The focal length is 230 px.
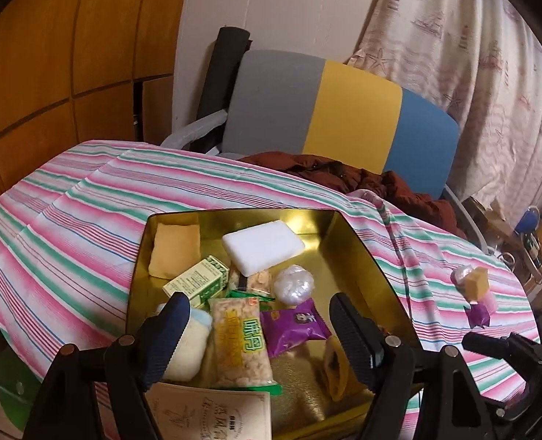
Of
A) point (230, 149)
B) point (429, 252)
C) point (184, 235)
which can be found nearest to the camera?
point (184, 235)

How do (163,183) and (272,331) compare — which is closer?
(272,331)

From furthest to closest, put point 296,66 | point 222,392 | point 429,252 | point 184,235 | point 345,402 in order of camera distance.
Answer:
1. point 296,66
2. point 429,252
3. point 184,235
4. point 345,402
5. point 222,392

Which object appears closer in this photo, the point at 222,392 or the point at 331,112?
the point at 222,392

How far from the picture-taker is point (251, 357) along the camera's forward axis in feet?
0.557

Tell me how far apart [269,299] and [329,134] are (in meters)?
0.851

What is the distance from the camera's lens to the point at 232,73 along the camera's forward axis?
928 mm

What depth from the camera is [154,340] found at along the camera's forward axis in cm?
6.7

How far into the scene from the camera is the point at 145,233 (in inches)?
9.16

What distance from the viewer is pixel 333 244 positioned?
0.339m

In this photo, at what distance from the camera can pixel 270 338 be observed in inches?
7.65

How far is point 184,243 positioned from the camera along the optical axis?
0.259 metres

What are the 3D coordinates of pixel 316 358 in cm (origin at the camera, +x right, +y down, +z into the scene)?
(5.1, 14.7, 20.4)

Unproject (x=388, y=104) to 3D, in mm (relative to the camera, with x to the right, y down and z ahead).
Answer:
(523, -516, 808)

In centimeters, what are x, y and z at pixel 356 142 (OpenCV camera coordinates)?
(37.4, -34.3, 89.7)

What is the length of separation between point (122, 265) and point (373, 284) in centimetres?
32.6

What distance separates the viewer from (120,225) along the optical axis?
0.975 feet

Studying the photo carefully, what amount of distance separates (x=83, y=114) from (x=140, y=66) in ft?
1.395

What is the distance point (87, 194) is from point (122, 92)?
759 millimetres

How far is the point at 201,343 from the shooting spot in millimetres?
166

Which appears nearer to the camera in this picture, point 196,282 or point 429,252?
point 196,282

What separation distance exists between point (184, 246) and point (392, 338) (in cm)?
24.1

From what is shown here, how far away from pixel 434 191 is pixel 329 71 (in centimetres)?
75.9
